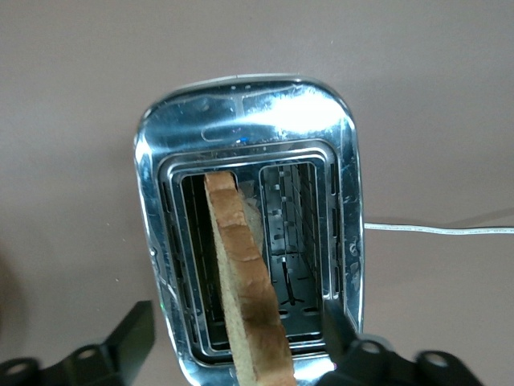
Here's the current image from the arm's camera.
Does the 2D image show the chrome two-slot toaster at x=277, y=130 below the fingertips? No.
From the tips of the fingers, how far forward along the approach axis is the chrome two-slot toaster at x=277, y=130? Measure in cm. 4.1 centimeters ahead.
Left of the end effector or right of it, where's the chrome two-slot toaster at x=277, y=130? The answer is right.
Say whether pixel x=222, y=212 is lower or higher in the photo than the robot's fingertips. Pixel x=222, y=212 is higher in the photo.
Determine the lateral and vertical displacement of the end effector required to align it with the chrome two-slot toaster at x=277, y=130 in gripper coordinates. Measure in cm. You'd move 2.3 centimeters right and 9.5 centimeters up.
